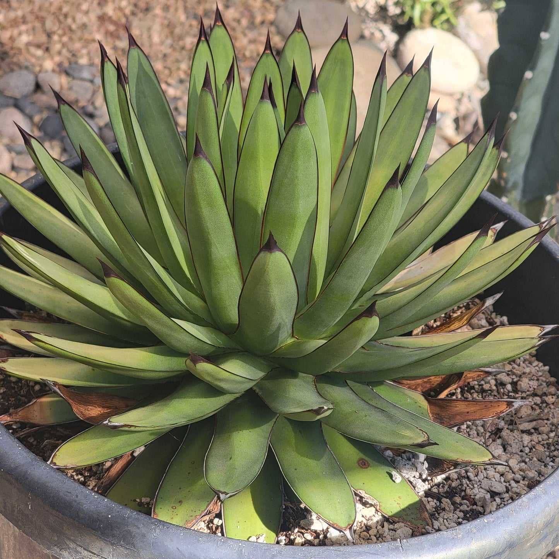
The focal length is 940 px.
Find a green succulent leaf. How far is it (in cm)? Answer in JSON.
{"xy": [295, 199], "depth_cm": 60.9}
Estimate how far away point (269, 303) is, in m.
0.592
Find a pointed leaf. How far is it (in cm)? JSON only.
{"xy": [238, 445], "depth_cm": 62.2}
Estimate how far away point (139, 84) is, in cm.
72.3
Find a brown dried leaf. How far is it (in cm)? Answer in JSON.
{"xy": [468, 409], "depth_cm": 69.9}
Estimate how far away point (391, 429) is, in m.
0.597
